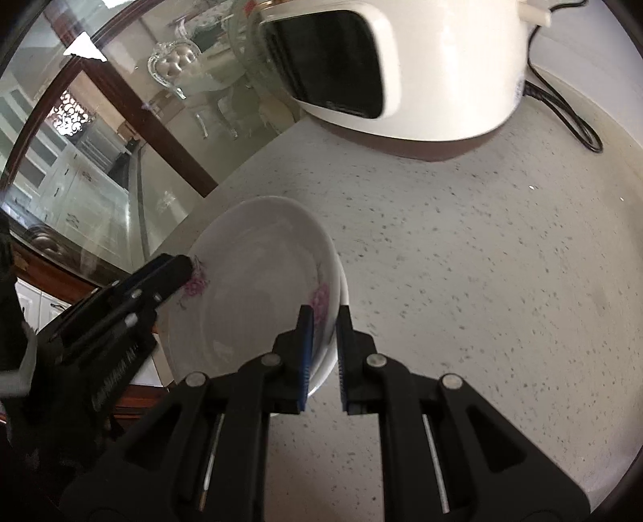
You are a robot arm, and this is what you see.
Prompt: Find the depth of the speckled counter at pixel (x=461, y=260). No need to be exact. Use a full sentence.
Response: The image puts the speckled counter at pixel (x=461, y=260) at a depth of 6 in.

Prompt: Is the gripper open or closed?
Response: The gripper is open.

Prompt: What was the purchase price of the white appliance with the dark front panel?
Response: The photo cannot show that.

Prompt: depth of the surface at (x=514, y=257)
No need to be exact. Use a full sentence.
Response: The surface at (x=514, y=257) appears at a camera distance of 6 in.

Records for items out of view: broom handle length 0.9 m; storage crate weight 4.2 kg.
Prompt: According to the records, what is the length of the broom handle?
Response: 0.9 m

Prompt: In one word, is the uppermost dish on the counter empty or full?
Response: Empty

Prompt: How far off is the surface at (x=393, y=269) from whoever took this picture? No need to be exact. Use a full sentence.
Response: From the viewpoint of this photo, the surface at (x=393, y=269) is 6 in away.

